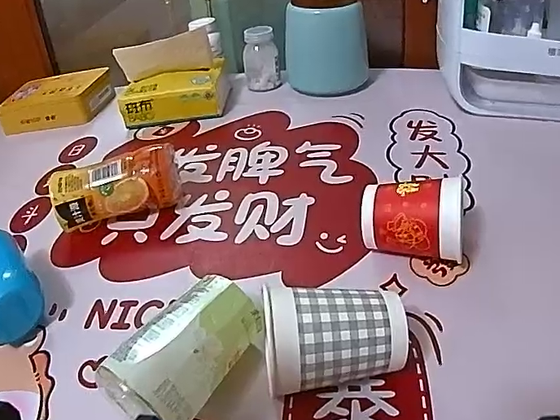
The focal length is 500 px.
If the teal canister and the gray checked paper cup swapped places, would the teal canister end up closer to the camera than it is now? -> Yes
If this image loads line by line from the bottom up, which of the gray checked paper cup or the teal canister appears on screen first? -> The gray checked paper cup
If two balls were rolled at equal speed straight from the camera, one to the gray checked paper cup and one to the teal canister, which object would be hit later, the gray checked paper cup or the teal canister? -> The teal canister
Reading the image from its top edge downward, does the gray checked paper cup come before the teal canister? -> No
